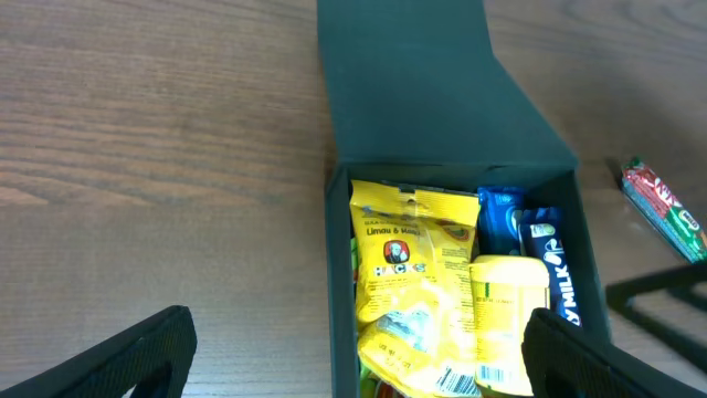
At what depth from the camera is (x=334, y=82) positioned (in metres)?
0.31

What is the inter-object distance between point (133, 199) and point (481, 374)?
0.969 ft

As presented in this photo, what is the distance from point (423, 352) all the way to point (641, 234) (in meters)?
0.31

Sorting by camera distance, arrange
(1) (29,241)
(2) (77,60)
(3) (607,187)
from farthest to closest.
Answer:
(3) (607,187) → (2) (77,60) → (1) (29,241)

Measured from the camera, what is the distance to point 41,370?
249mm

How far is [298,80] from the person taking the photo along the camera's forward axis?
1.146ft

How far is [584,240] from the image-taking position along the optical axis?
27.9 cm

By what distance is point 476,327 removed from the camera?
0.817 ft

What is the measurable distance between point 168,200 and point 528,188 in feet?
1.04

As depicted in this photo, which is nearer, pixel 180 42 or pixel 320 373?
pixel 320 373

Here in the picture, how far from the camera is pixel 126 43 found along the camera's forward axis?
12.72 inches

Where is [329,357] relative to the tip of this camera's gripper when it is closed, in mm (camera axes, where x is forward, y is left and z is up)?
(195, 21, -94)

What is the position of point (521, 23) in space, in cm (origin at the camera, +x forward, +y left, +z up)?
(43.2, -20.1, 21.3)

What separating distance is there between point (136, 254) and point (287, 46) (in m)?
0.23

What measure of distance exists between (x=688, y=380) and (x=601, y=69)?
0.35m

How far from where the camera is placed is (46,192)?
0.28 metres

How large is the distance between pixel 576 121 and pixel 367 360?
0.36m

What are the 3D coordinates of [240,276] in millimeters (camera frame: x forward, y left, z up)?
(292, 95, -63)

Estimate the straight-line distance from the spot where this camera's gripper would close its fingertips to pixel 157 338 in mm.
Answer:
46

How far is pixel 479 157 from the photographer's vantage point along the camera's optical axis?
0.902ft

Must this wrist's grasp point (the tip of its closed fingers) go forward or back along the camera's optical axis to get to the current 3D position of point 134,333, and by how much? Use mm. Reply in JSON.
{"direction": "back", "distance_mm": 21}

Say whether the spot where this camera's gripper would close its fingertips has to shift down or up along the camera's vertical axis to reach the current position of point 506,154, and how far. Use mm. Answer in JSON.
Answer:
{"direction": "up", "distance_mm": 70}

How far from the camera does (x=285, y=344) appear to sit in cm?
28.5

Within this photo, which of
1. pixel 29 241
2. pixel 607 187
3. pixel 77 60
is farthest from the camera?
pixel 607 187

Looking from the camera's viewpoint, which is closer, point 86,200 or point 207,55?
point 86,200

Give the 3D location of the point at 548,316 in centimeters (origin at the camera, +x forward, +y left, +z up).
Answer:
(8.6, -4.6, -2.8)
